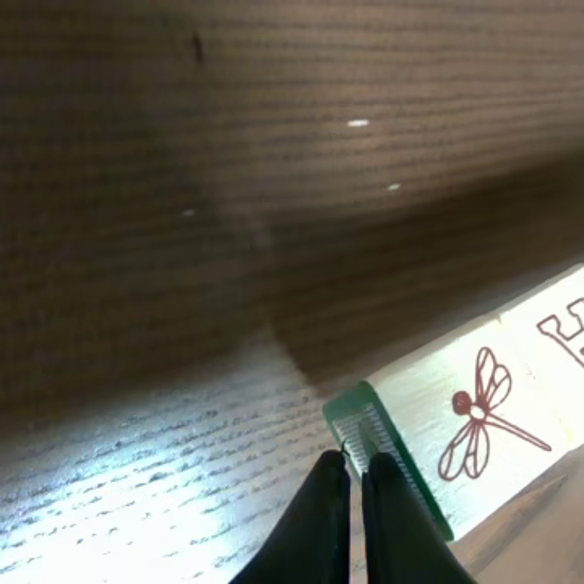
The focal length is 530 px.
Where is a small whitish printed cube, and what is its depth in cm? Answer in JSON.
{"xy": [480, 432], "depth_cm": 9.7}
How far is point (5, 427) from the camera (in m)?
0.09
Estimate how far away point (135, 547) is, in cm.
10.9
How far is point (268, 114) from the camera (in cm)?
11.0
